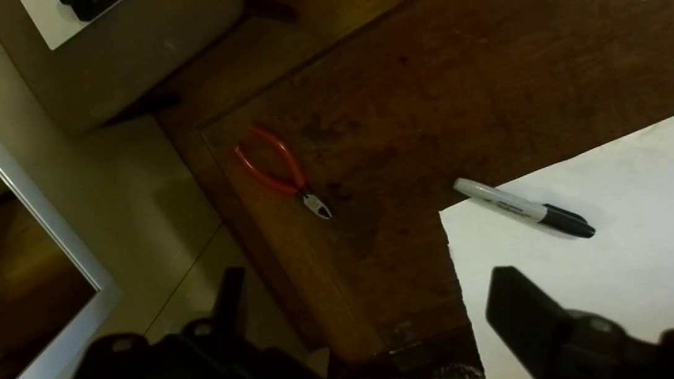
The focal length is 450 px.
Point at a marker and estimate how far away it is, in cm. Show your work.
Location: (523, 207)
Endpoints: (456, 181), (594, 232)
Apparent size = sqrt((594 - 456)^2 + (232 - 181)^2) = 147 px
Physical size: about 13.7 cm
Distance = focal length * physical size / apparent size = 450 * 13.7 / 147 = 41.9 cm
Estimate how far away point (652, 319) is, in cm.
46.7
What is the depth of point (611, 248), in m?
0.45
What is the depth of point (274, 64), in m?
1.21
